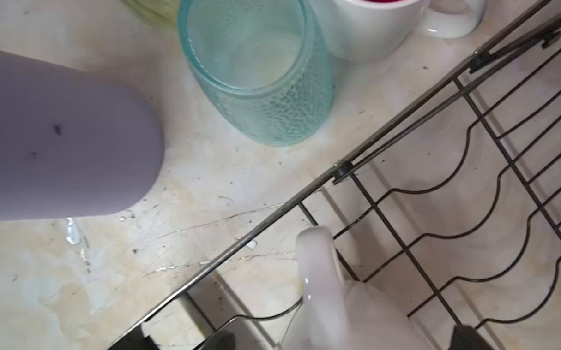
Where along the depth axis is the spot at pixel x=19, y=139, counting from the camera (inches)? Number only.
5.7
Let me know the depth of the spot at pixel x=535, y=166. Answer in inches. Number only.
7.0
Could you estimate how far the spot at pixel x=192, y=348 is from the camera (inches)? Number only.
9.2
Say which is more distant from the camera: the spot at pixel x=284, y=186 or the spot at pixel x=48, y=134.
spot at pixel x=284, y=186
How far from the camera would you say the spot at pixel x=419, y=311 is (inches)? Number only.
7.6
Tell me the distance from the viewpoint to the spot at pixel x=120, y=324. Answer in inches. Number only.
9.5
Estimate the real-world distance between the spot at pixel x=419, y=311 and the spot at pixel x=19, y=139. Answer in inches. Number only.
8.8
